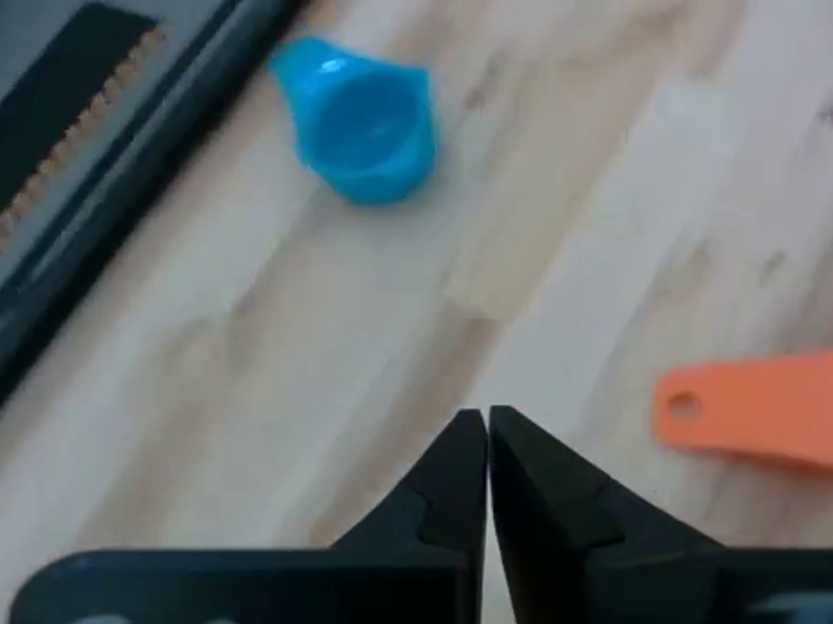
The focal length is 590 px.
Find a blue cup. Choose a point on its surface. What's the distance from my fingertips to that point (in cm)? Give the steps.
Where the fingertips would meet: at (482, 434), depth ≈ 11.0 cm
Blue cup: at (356, 96), depth ≈ 28.8 cm
Ahead = object depth − fingertip depth = 28.8 − 11.0 = 17.8 cm
Right of the fingertips ≈ -4.5 cm
Down from the fingertips ≈ -13.5 cm
Distance = √(ahead² + right² + down²) = √(17.8² + (-4.5)² + (-13.5)²) = 22.8 cm
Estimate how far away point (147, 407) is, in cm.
29.1
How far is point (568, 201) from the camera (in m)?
0.266
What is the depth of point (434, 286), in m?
0.269
